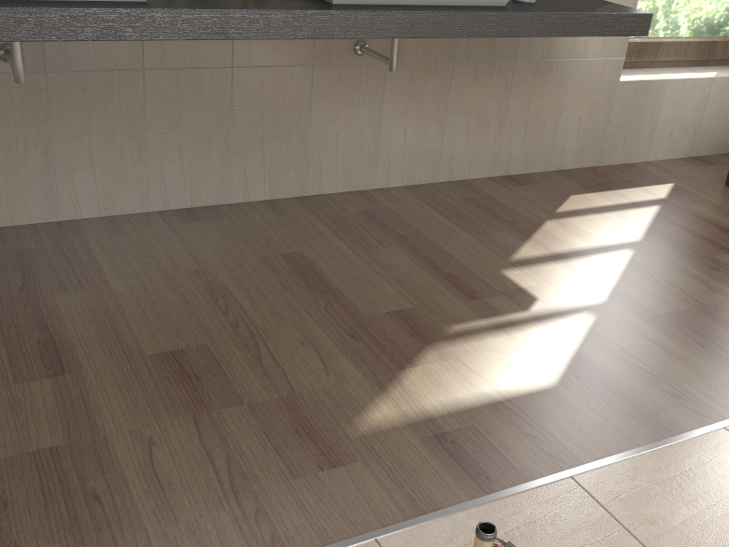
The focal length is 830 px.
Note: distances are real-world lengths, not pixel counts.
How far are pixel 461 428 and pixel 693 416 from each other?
24.4 inches

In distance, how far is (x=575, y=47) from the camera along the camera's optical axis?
3518mm

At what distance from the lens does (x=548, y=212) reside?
3.30m

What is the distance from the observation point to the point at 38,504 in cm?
162

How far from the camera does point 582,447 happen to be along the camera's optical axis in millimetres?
1940

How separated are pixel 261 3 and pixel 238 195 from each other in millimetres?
854

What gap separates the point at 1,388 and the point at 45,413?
15cm

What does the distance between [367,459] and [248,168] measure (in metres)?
1.52

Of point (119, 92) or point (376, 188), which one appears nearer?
point (119, 92)

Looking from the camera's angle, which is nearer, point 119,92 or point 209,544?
point 209,544

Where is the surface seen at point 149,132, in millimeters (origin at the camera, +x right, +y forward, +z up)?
(-726, 2814, 477)

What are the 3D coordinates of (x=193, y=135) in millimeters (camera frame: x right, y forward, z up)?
(-594, 2893, 478)

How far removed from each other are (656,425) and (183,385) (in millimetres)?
1176

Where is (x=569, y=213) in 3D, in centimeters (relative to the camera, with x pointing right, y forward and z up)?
(82, 331, 24)

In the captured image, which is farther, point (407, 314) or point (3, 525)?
point (407, 314)

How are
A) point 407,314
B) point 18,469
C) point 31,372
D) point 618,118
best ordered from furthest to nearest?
point 618,118 > point 407,314 > point 31,372 > point 18,469

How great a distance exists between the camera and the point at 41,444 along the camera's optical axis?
1.78 meters

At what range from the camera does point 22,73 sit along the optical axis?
90.9 inches

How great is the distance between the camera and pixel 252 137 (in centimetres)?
300

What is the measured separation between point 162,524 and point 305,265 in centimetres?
121

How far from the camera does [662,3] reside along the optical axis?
12.8ft

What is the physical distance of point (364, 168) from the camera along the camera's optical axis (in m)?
3.28

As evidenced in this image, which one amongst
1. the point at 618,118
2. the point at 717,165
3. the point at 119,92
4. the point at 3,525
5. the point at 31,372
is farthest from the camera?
the point at 717,165
